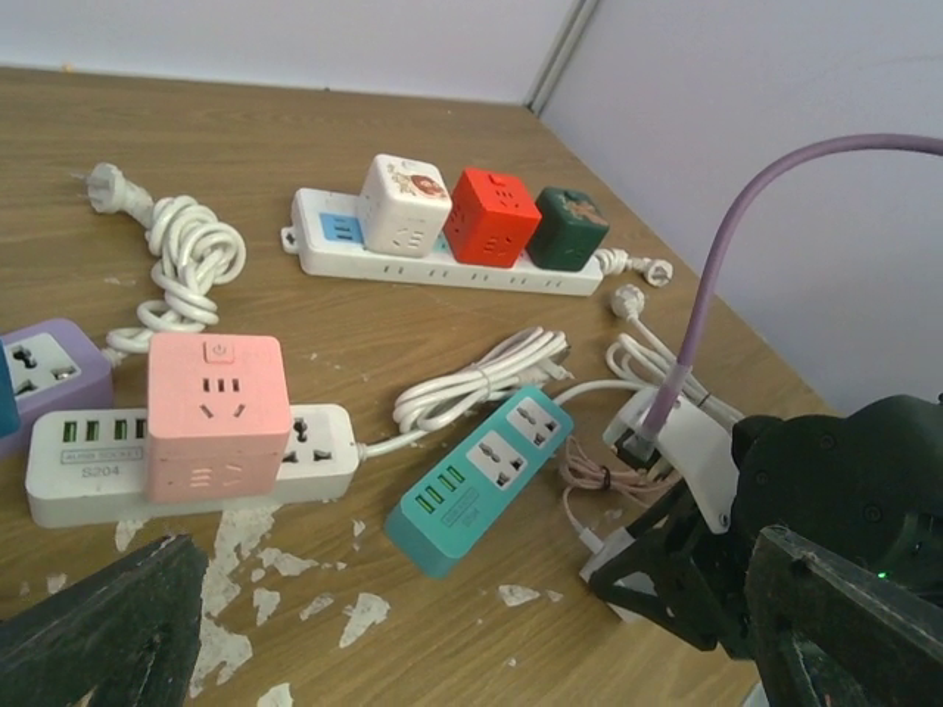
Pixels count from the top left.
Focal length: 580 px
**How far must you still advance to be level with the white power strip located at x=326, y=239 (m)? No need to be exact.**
The forward offset of the white power strip located at x=326, y=239 from the gripper's fingertips along the tool axis is 0.38 metres.

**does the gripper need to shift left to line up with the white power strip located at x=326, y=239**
Yes.

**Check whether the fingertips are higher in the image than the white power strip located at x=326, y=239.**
No.

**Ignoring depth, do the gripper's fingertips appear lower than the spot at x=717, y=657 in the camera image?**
No.

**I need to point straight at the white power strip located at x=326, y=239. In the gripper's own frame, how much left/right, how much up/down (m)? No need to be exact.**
The in-plane displacement from the gripper axis to the white power strip located at x=326, y=239 amounts to 0.11 metres to the left and 0.04 metres down.

